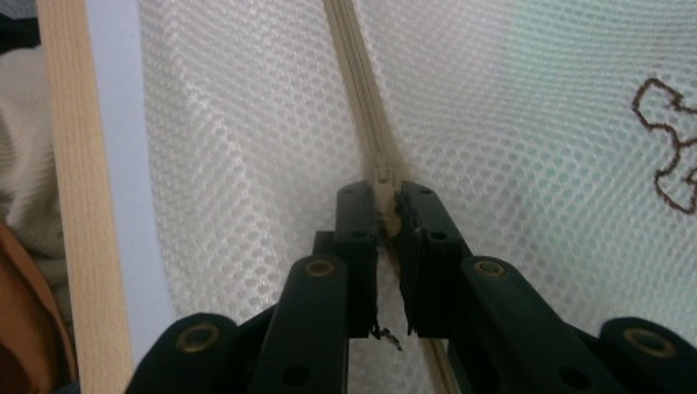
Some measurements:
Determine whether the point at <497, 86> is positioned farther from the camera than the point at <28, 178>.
No.

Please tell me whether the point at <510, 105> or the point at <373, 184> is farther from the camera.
The point at <510, 105>.

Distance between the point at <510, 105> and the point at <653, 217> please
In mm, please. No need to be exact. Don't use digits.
Fifty-nine millimetres.

